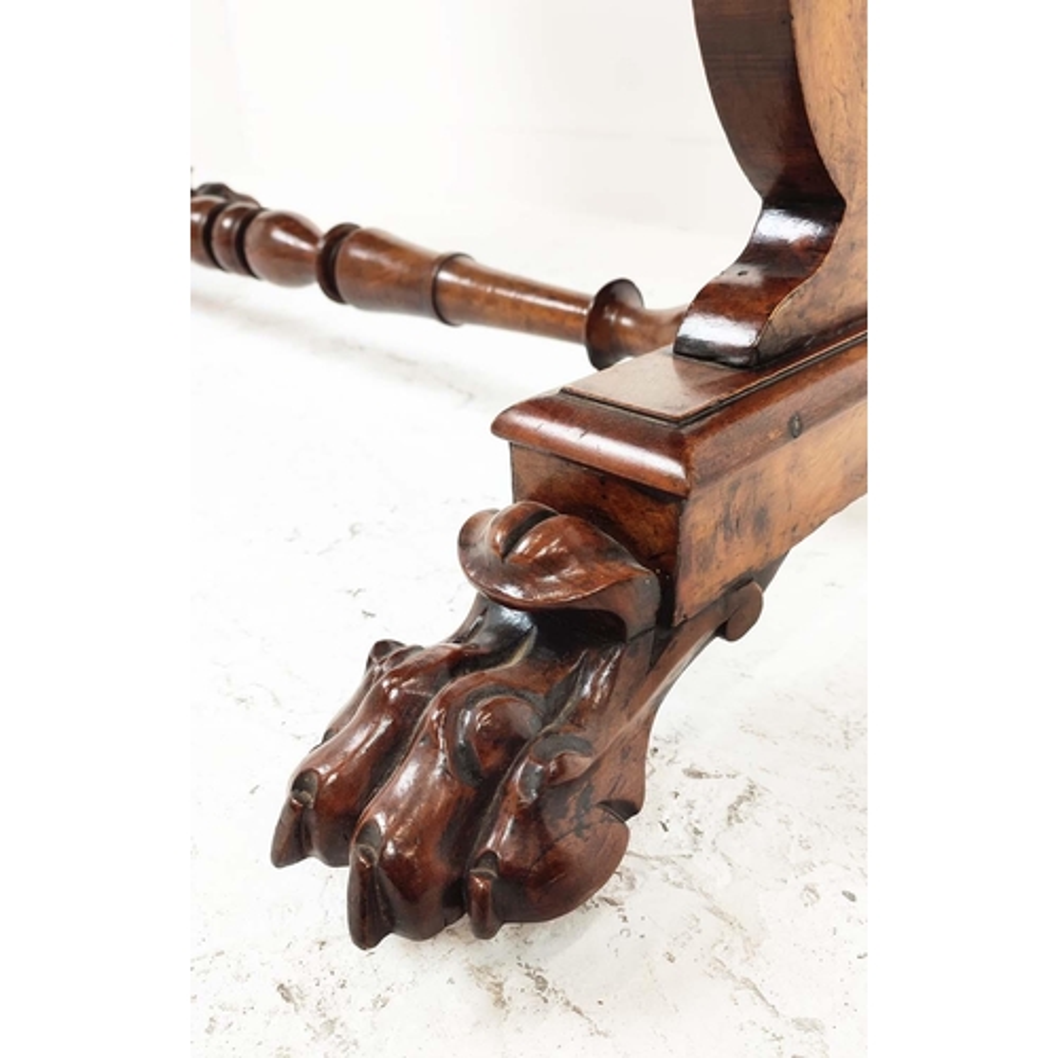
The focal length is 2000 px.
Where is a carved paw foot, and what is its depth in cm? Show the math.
Location: (498, 737)
Edge pixels: (354, 940), (629, 555)
Size in the image = sqrt((629 - 354)**2 + (940 - 555)**2) = 473 px
True size ~ 16.0 cm
Distance from the camera = focal length * true size / size in the image = 2000 * 16.0 / 473 = 67.7 cm
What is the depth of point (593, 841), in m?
0.672
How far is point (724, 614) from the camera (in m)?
0.751
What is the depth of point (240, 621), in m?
0.863
